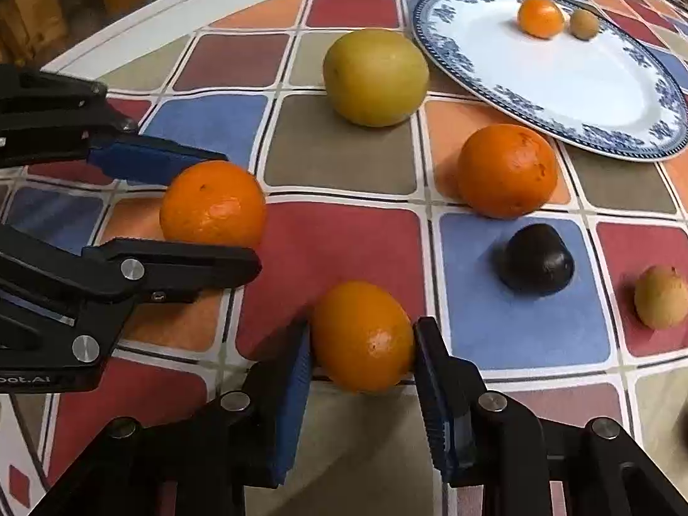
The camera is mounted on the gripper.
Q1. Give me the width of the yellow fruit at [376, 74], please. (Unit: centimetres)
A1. 4.8

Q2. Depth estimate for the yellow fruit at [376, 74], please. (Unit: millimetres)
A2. 156

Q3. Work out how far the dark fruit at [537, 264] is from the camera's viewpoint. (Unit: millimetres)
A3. 127

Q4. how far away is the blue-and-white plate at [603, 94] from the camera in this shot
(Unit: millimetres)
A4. 216

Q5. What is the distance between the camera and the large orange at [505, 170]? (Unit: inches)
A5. 5.3

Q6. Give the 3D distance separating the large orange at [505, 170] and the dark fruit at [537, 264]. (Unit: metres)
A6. 0.036

